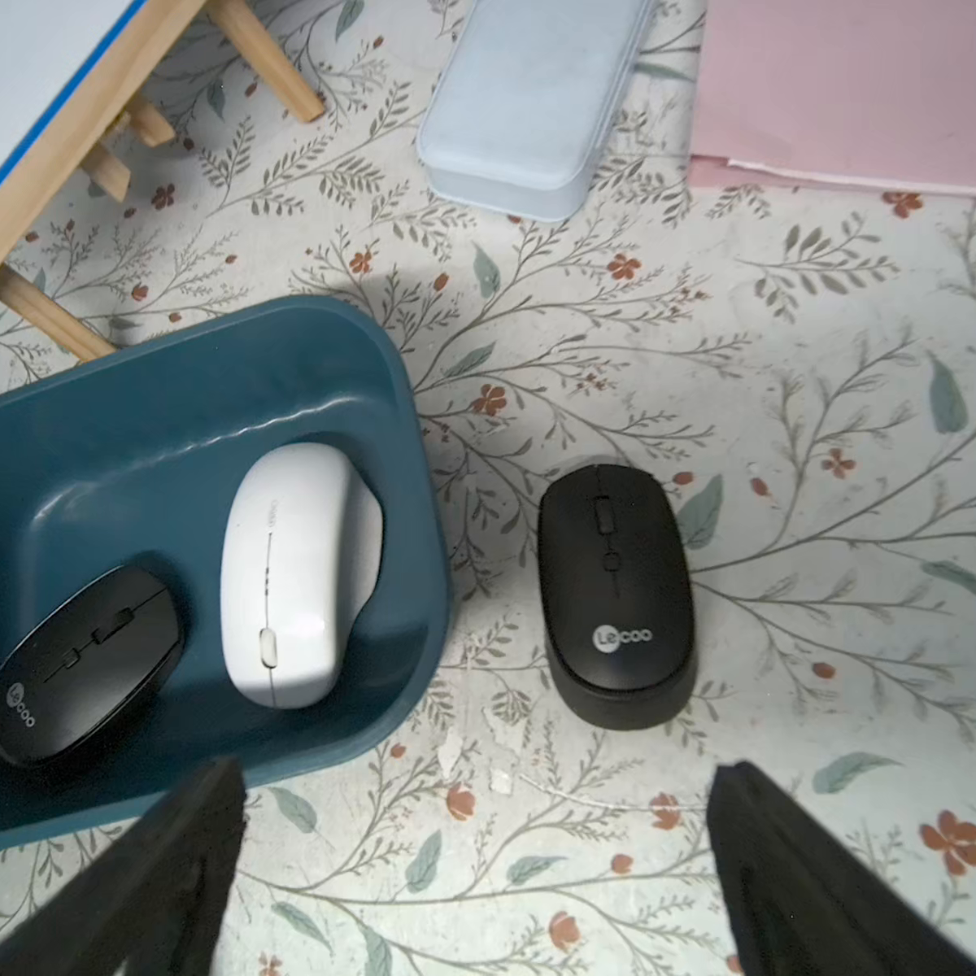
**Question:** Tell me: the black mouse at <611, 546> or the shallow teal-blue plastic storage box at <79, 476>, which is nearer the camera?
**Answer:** The black mouse

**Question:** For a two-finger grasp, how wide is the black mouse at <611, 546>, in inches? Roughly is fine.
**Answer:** 2 in

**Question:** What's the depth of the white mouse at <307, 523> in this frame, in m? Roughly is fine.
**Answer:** 0.23 m

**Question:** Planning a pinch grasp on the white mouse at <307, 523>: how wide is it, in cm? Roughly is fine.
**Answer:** 7 cm

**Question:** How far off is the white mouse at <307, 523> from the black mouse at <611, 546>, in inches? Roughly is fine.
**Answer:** 5 in

